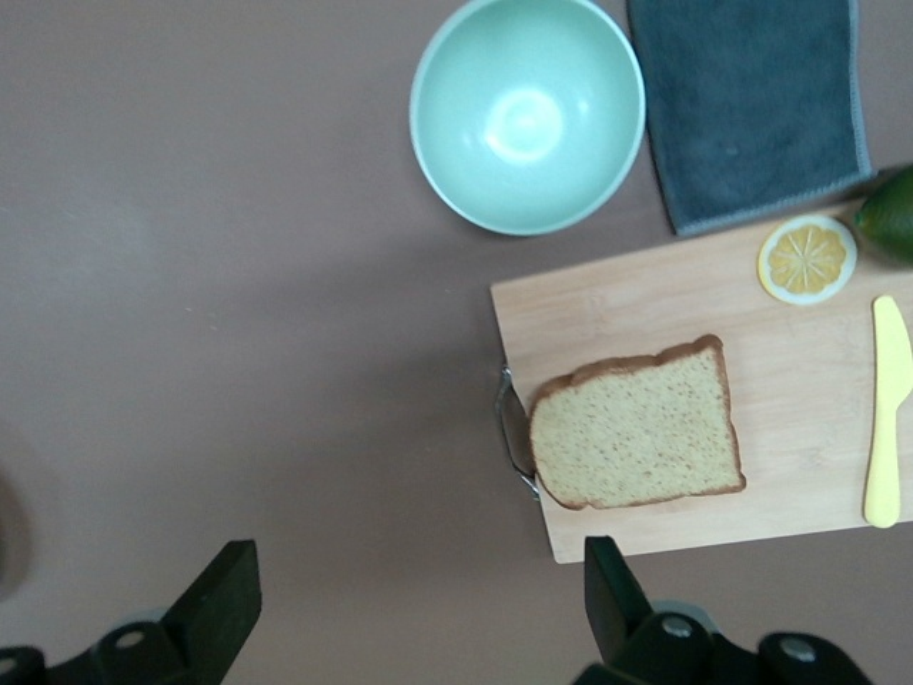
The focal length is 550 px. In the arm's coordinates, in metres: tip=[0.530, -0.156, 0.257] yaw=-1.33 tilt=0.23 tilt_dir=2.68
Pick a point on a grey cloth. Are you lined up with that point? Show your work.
Grey cloth: pixel (756, 127)
Going straight down, the gripper lands at: (493, 324)
Offset right in the picture ≈ 0.167 m
Offset up in the picture ≈ 0.133 m
Picture right, in the arm's axes = (cos(yaw), sin(yaw)) = (cos(-1.33), sin(-1.33)) = (0.238, -0.971)
Picture up, in the arm's axes = (-sin(yaw), cos(yaw)) = (0.971, 0.238)
Move = offset right × picture right + offset up × picture up = 0.167 × (0.238, -0.971) + 0.133 × (0.971, 0.238) = (0.169, -0.131) m
New position = tip + move = (0.530, -0.156) + (0.169, -0.131) = (0.699, -0.287) m
Distance to move = √(0.169² + (-0.131)²) = 0.214 m
Lined up (within 0.02 m)? 0.214 ≥ 0.02, so no
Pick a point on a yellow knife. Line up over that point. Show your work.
Yellow knife: pixel (892, 341)
Going straight down, the gripper lands at: (493, 324)
Offset right in the picture ≈ 0.267 m
Offset up in the picture ≈ -0.003 m
Picture right, in the arm's axes = (cos(yaw), sin(yaw)) = (cos(-1.33), sin(-1.33)) = (0.238, -0.971)
Picture up, in the arm's axes = (-sin(yaw), cos(yaw)) = (0.971, 0.238)
Move = offset right × picture right + offset up × picture up = 0.267 × (0.238, -0.971) + (-0.003) × (0.971, 0.238) = (0.061, -0.260) m
New position = tip + move = (0.530, -0.156) + (0.061, -0.260) = (0.591, -0.416) m
Distance to move = √(0.061² + (-0.260)²) = 0.267 m
Already lined up (within 0.02 m)? 0.267 ≥ 0.02, so no
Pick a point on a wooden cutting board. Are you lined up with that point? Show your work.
Wooden cutting board: pixel (801, 363)
Going straight down, the gripper lands at: (493, 324)
Offset right in the picture ≈ 0.213 m
Offset up in the picture ≈ -0.020 m
Picture right, in the arm's axes = (cos(yaw), sin(yaw)) = (cos(-1.33), sin(-1.33)) = (0.238, -0.971)
Picture up, in the arm's axes = (-sin(yaw), cos(yaw)) = (0.971, 0.238)
Move = offset right × picture right + offset up × picture up = 0.213 × (0.238, -0.971) + (-0.020) × (0.971, 0.238) = (0.031, -0.212) m
New position = tip + move = (0.530, -0.156) + (0.031, -0.212) = (0.561, -0.368) m
Distance to move = √(0.031² + (-0.212)²) = 0.214 m
Lined up (within 0.02 m)? 0.214 ≥ 0.02, so no
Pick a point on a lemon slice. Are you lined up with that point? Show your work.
Lemon slice: pixel (806, 260)
Going straight down, the gripper lands at: (493, 324)
Offset right in the picture ≈ 0.204 m
Offset up in the picture ≈ 0.051 m
Picture right, in the arm's axes = (cos(yaw), sin(yaw)) = (cos(-1.33), sin(-1.33)) = (0.238, -0.971)
Picture up, in the arm's axes = (-sin(yaw), cos(yaw)) = (0.971, 0.238)
Move = offset right × picture right + offset up × picture up = 0.204 × (0.238, -0.971) + 0.051 × (0.971, 0.238) = (0.098, -0.186) m
New position = tip + move = (0.530, -0.156) + (0.098, -0.186) = (0.628, -0.342) m
Distance to move = √(0.098² + (-0.186)²) = 0.210 m
Lined up (within 0.02 m)? 0.210 ≥ 0.02, so no
